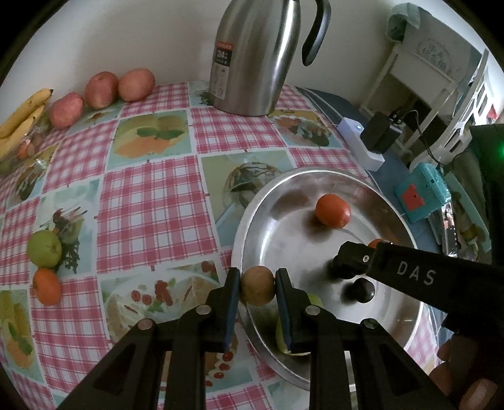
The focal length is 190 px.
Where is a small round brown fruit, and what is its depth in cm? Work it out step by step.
Location: (257, 285)
Opposite edges: (257, 266), (258, 306)
Apparent span = sqrt((258 - 257)**2 + (306 - 266)**2) = 40 px
Real span ~ 2.5 cm
Distance = focal length * real span / apparent span = 190 * 2.5 / 40 = 11.9 cm
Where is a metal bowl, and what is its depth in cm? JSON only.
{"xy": [252, 221], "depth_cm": 15.7}
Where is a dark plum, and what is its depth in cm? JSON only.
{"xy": [359, 290], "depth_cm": 16.4}
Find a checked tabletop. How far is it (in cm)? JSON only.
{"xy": [151, 202], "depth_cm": 17.8}
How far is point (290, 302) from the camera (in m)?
0.082
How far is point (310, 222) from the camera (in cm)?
20.6
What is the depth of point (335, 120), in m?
0.348
